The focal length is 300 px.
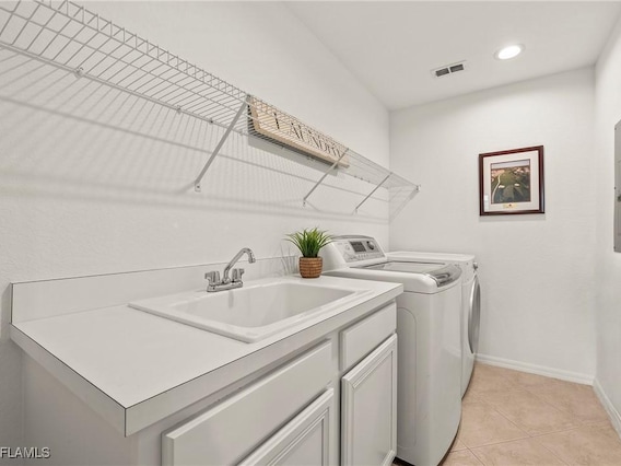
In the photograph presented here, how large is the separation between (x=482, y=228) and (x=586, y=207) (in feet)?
2.45

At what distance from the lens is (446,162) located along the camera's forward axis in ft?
9.44

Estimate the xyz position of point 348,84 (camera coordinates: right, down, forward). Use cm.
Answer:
(32, -122, 247)

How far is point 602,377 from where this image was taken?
202 cm

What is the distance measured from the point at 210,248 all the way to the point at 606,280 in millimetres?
2539

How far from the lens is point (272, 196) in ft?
5.57

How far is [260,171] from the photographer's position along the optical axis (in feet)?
5.31

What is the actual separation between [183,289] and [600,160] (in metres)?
2.84

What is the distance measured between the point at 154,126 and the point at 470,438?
2.25 meters

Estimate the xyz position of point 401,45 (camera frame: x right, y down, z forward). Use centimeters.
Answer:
(66, -135, 213)

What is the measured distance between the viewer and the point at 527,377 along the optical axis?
2390 millimetres

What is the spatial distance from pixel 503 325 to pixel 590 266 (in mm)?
814

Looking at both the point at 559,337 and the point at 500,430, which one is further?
the point at 559,337

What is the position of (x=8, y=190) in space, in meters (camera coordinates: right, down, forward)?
(-0.81, -0.11, 0.85)

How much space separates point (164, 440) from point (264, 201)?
4.08 feet

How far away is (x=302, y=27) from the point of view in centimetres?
198

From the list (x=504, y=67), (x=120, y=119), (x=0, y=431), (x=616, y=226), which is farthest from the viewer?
(x=504, y=67)

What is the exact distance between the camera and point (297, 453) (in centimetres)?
77

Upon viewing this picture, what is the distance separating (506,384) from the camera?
2289mm

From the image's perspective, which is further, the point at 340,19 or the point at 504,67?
the point at 504,67

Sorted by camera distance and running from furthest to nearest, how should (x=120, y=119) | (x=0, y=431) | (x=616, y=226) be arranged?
1. (x=616, y=226)
2. (x=120, y=119)
3. (x=0, y=431)

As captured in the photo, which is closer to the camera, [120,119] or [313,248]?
[120,119]

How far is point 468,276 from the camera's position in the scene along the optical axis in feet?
6.91
